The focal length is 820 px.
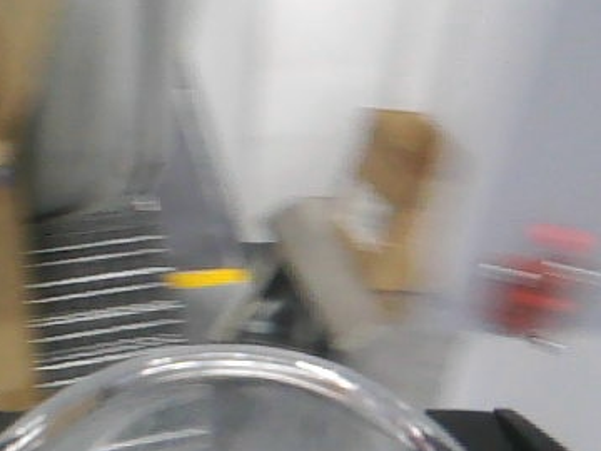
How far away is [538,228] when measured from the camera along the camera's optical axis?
0.355 m

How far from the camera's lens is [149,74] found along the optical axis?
147.0 centimetres

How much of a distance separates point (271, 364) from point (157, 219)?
1559mm

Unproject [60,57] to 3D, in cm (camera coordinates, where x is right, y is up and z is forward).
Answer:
(-39.8, 28.0, 136.0)

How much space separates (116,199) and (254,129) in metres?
0.324

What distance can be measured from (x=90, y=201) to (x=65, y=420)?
1.545 meters

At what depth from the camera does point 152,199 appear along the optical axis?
5.362 ft

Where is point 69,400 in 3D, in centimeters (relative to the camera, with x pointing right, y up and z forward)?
(-2.8, -2.1, 9.7)

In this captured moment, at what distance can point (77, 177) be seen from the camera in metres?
1.544

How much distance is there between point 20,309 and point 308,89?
25.64 inches

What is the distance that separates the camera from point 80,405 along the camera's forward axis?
3.79 inches

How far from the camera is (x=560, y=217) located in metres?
0.353

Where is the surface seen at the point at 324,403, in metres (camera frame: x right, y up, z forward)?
(0.003, -0.021, 0.100)

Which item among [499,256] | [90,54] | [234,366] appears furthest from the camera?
[90,54]

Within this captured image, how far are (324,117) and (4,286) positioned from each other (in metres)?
0.681

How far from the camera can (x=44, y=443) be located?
3.74 inches

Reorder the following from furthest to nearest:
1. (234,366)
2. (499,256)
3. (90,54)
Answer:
(90,54) > (499,256) > (234,366)

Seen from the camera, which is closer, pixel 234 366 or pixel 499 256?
pixel 234 366

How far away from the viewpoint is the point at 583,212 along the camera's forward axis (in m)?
0.354

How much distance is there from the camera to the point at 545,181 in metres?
0.343
